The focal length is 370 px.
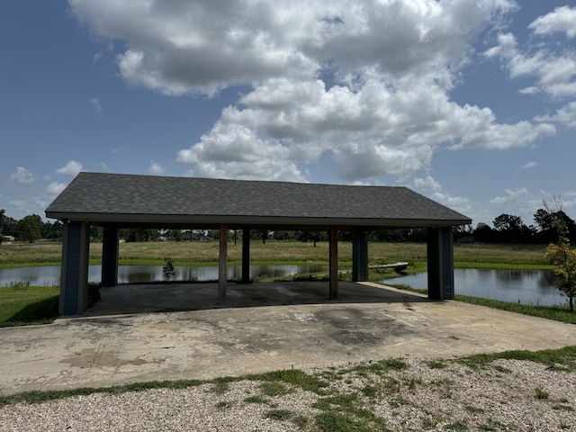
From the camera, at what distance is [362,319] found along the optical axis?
905 centimetres

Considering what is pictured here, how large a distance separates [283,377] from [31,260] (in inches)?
1474

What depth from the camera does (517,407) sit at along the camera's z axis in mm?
4223

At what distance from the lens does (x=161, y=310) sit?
9.97m

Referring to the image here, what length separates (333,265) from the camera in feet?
38.4

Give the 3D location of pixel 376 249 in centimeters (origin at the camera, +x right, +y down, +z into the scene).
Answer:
(1112, 423, 4700)

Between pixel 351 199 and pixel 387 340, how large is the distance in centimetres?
687

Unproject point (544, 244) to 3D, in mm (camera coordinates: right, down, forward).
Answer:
(41233, 4549, 60125)

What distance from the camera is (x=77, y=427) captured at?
3.62 meters

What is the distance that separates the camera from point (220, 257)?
1097cm

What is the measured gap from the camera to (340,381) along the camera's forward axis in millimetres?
4969

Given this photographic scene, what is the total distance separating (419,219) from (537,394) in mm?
7478

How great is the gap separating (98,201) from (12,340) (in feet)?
13.3

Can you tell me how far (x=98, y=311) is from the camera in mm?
9766

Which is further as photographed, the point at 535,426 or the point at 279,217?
the point at 279,217

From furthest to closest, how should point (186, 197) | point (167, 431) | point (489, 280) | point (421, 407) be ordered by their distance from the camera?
1. point (489, 280)
2. point (186, 197)
3. point (421, 407)
4. point (167, 431)

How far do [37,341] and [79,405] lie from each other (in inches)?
139

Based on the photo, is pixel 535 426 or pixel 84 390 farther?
pixel 84 390

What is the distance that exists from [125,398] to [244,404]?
140 centimetres

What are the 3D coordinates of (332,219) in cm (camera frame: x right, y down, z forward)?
(131, 9, 1101)

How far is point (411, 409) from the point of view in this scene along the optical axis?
412cm

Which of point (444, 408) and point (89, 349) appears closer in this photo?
point (444, 408)

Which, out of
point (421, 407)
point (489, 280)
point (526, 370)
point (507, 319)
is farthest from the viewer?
point (489, 280)
